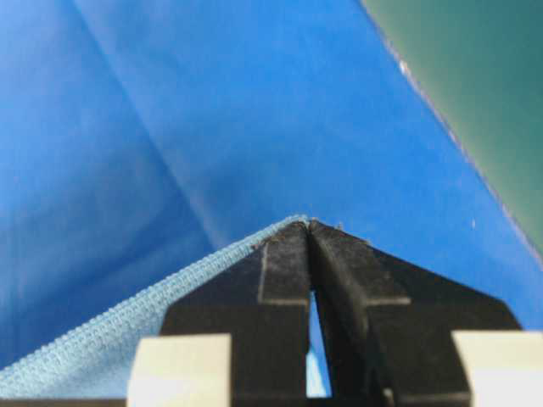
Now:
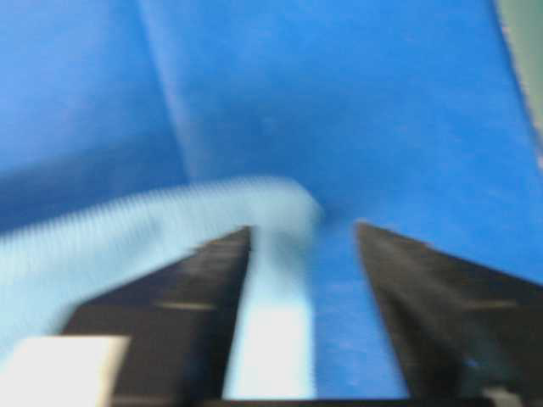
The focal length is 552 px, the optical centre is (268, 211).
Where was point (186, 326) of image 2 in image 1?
on the gripper
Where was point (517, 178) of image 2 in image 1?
[365, 55]
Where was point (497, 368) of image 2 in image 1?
on the gripper
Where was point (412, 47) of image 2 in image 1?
out of view
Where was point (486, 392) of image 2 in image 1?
on the gripper
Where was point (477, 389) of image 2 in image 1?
on the gripper
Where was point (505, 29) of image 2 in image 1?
out of view
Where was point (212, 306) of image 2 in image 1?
on the gripper
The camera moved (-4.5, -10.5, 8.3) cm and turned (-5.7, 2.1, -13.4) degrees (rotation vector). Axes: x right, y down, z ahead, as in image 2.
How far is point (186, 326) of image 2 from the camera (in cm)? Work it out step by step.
In image 1: it moves with the camera, so can't triangulate
Depth by eye: about 7.9 cm
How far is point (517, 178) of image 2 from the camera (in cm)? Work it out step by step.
In image 1: (365, 55)
Lens distortion: small
Corrected for the turn = (365, 55) rotated by (5.7, -2.1, 13.4) degrees = (388, 21)
Shift in y = 21 - 178 = -157 px
Pixels from centre = 21 - 211 = -190 px
Depth = (focal length * move down - pixels from centre * move ahead) / shift = (552 * (-10.5) - (-190) * 8.3) / (-157) = (-5796 - (-1577)) / (-157) = -4219 / (-157) = 26.9 cm
